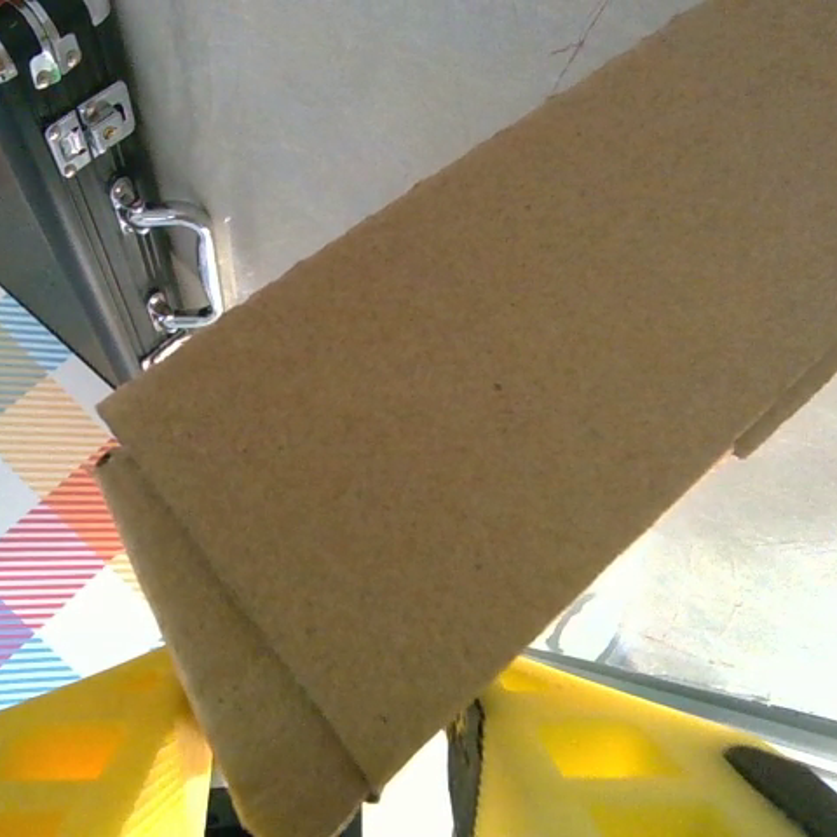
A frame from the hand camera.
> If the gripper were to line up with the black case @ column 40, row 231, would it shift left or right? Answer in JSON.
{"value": "left"}
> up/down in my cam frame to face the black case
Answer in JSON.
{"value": "up"}
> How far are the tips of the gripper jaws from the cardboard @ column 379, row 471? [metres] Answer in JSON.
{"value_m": 0.035}
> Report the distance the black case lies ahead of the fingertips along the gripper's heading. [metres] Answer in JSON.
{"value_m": 0.263}
